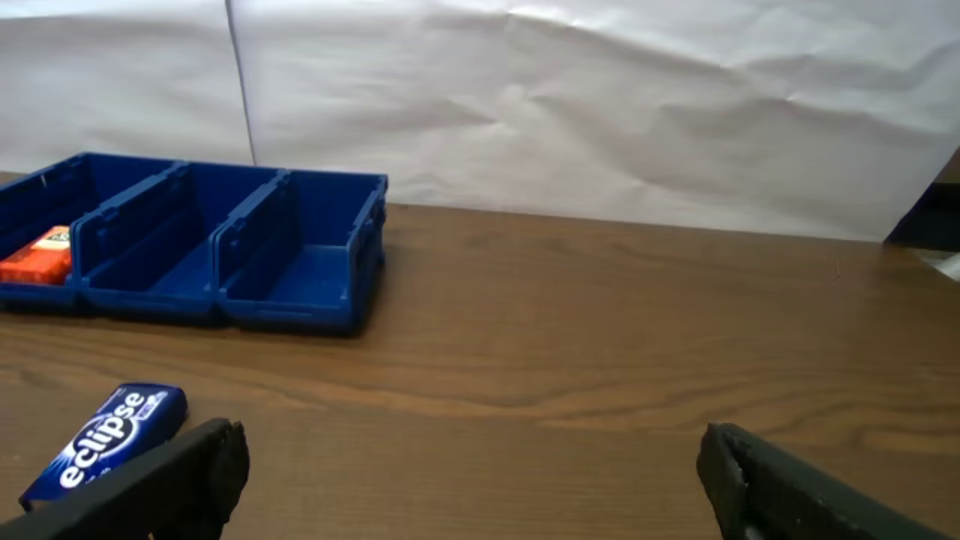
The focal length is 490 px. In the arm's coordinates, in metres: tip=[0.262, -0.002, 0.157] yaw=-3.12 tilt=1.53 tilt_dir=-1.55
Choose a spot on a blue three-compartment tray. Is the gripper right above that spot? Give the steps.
Blue three-compartment tray: pixel (234, 218)
Going straight down, the gripper lands: below the picture
Offset right in the picture: about -0.180 m
Offset up in the picture: about 0.261 m
Picture right, in the arm's axes = (cos(yaw), sin(yaw)) = (cos(-3.12), sin(-3.12)) = (-1.000, -0.022)
Picture up, in the arm's axes = (-sin(yaw), cos(yaw)) = (0.022, -1.000)
Move = offset right * picture right + offset up * picture up = -0.180 * (-1.000, -0.022) + 0.261 * (0.022, -1.000) = (0.186, -0.257) m
Target = tip + move = (0.262, -0.002) + (0.186, -0.257) = (0.448, -0.259) m
Distance to move = sqrt(0.186^2 + (-0.257)^2) = 0.317 m
Lined up (within 0.02 m)? 0.317 >= 0.02, so no
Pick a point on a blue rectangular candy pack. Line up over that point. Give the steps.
Blue rectangular candy pack: pixel (138, 419)
Going straight down, the gripper lands: below the picture
Offset right in the picture: about -0.181 m
Offset up in the picture: about 0.118 m
Picture right, in the arm's axes = (cos(yaw), sin(yaw)) = (cos(-3.12), sin(-3.12)) = (-1.000, -0.022)
Picture up, in the arm's axes = (-sin(yaw), cos(yaw)) = (0.022, -1.000)
Move = offset right * picture right + offset up * picture up = -0.181 * (-1.000, -0.022) + 0.118 * (0.022, -1.000) = (0.184, -0.114) m
Target = tip + move = (0.262, -0.002) + (0.184, -0.114) = (0.446, -0.116) m
Distance to move = sqrt(0.184^2 + (-0.114)^2) = 0.216 m
Lined up before the move (within 0.02 m)? 0.216 >= 0.02, so no
